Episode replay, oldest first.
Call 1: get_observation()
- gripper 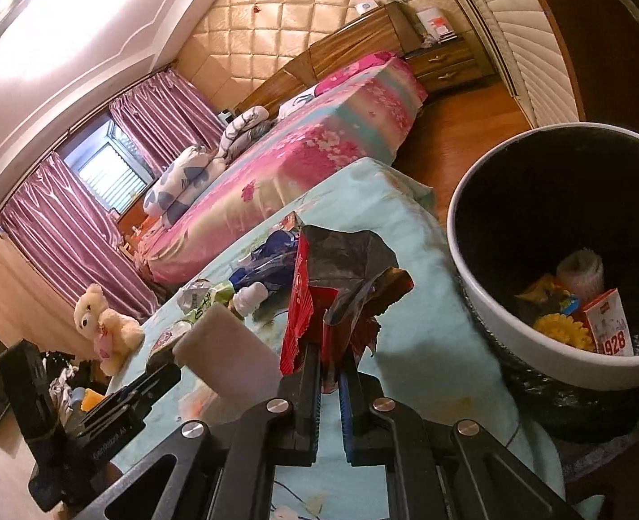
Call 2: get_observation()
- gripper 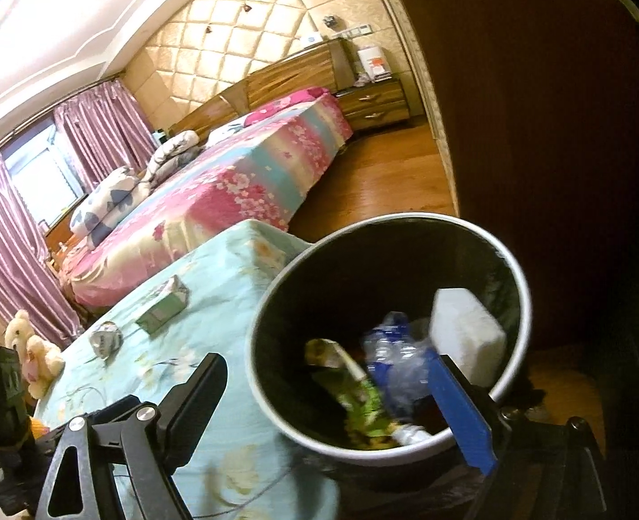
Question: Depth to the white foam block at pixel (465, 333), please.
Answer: 148 millimeters

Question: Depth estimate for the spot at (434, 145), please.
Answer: 1441 millimeters

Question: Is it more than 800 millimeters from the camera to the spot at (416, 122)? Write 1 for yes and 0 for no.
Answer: 1

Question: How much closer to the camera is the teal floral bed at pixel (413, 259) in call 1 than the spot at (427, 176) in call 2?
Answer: 1028 millimeters

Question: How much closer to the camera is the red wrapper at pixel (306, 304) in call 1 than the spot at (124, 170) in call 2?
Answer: 1251 millimeters

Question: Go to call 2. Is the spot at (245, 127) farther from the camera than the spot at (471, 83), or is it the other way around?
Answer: the spot at (245, 127)

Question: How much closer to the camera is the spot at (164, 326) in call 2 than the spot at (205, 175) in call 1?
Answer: 1239 millimeters

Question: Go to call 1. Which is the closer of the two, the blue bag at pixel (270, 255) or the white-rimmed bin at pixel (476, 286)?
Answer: the white-rimmed bin

